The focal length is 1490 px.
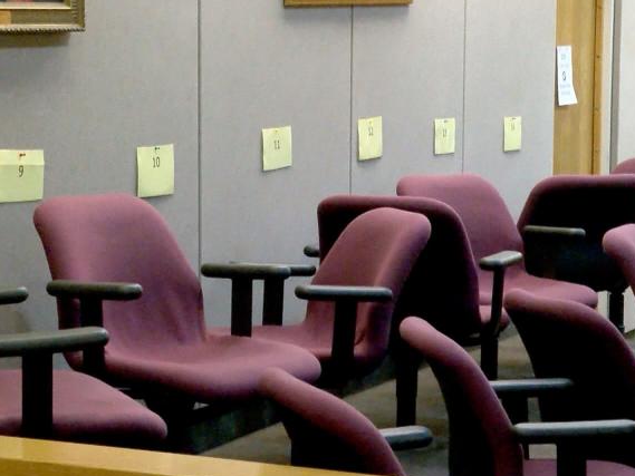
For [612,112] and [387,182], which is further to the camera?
[612,112]

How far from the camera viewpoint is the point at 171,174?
4927 mm

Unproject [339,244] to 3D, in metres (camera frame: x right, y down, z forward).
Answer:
(0.07, 0.02, 4.62)

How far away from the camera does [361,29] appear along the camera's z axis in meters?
5.97

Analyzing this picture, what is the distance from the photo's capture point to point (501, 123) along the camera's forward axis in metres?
7.16

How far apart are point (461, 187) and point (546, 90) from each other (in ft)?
6.00

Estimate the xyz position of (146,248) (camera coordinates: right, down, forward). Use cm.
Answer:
(-50, 3, 440)

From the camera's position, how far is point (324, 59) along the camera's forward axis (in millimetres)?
5708

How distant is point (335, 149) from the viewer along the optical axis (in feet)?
19.2

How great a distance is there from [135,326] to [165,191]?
0.69 meters

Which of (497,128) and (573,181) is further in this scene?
(497,128)

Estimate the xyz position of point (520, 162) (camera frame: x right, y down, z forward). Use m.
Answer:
(1.01, -0.38, 7.38)

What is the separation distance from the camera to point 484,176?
278 inches

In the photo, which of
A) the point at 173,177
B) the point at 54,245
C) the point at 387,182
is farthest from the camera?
the point at 387,182

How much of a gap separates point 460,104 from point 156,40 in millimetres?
2300

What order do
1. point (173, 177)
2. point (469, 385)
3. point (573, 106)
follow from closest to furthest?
point (469, 385)
point (173, 177)
point (573, 106)

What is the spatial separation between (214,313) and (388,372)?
4.31ft

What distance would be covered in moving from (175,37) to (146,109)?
11.2 inches

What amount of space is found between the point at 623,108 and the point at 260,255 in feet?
11.9

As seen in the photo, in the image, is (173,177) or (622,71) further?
(622,71)

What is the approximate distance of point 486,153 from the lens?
707 centimetres

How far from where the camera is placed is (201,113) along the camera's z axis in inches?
199

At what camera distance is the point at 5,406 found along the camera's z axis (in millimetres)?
3490
